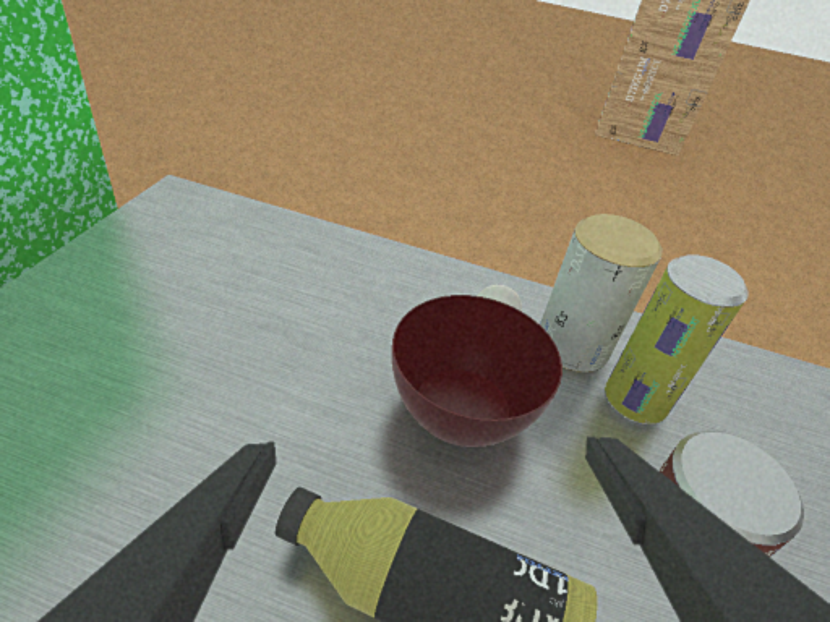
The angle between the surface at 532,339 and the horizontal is 82°.
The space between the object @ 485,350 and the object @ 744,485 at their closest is 92 mm.
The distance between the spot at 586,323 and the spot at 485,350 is 82 mm.
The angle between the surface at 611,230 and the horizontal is 0°.
